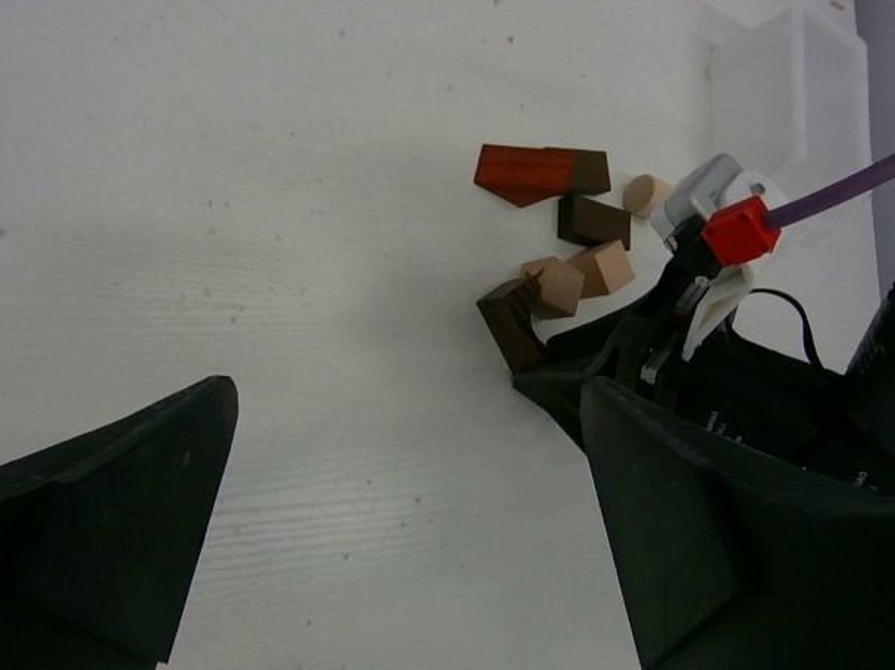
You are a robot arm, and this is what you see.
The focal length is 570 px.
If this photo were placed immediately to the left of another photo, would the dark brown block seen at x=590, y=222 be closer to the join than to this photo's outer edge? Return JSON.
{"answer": "yes"}
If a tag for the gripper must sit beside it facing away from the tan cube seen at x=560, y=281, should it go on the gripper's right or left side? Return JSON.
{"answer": "left"}
